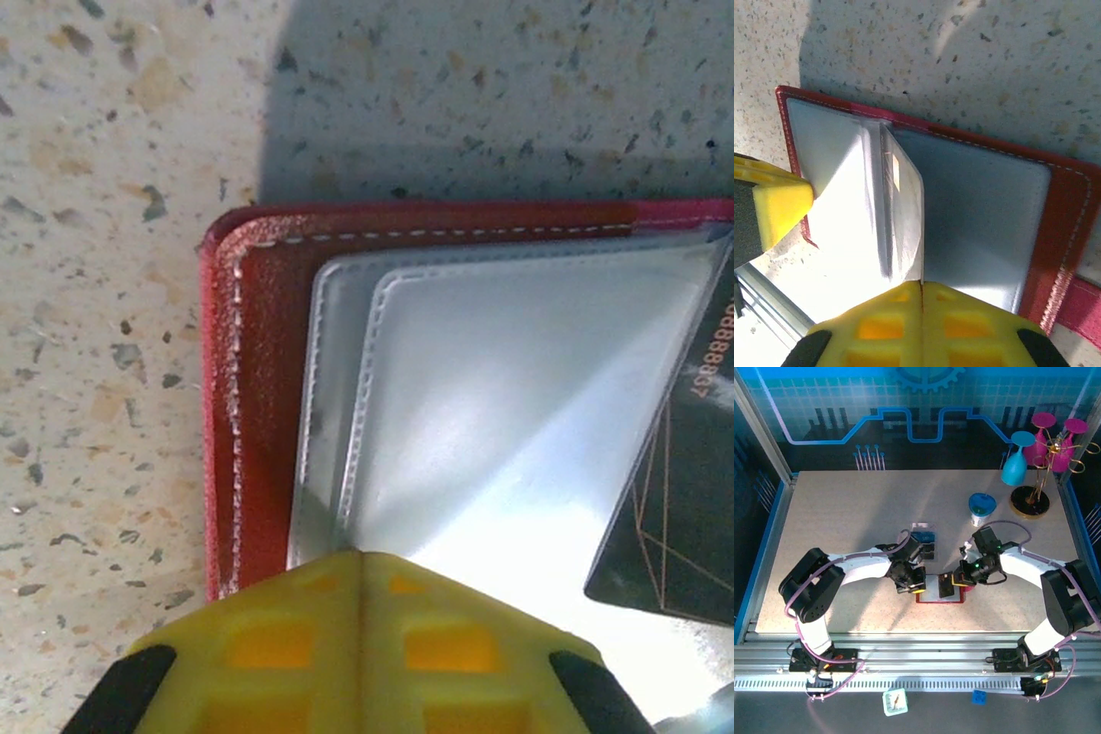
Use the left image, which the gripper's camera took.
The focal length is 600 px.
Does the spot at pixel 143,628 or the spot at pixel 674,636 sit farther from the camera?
the spot at pixel 674,636

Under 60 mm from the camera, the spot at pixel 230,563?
nope

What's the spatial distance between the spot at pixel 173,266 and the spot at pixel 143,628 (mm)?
57 mm

